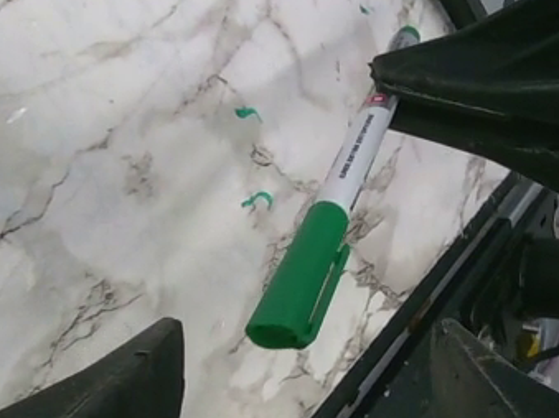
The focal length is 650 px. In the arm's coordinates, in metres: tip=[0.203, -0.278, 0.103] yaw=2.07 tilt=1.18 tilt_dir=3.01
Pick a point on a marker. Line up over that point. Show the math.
Marker: pixel (291, 310)
Going straight down, the gripper lands at: (78, 308)
Gap right in the picture: about -0.010 m (as if seen from straight overhead; perspective puts the point's pixel right of the landing spot)
Gap up in the picture: about 0.008 m
Picture right, in the arm's axes = (cos(yaw), sin(yaw)) = (cos(2.07), sin(2.07)) = (-0.479, 0.878)
Picture up, in the arm's axes = (-sin(yaw), cos(yaw)) = (-0.878, -0.479)
Move = gap right * picture right + gap up * picture up = -0.010 * (-0.479, 0.878) + 0.008 * (-0.878, -0.479) = (-0.002, -0.013) m
Goal = tip + move = (0.203, -0.278) + (-0.002, -0.013) = (0.201, -0.291) m
Length of the move = sqrt((-0.002)^2 + (-0.013)^2) = 0.013 m
Lined up before moving (within 0.02 m)? 0.013 < 0.02, so yes
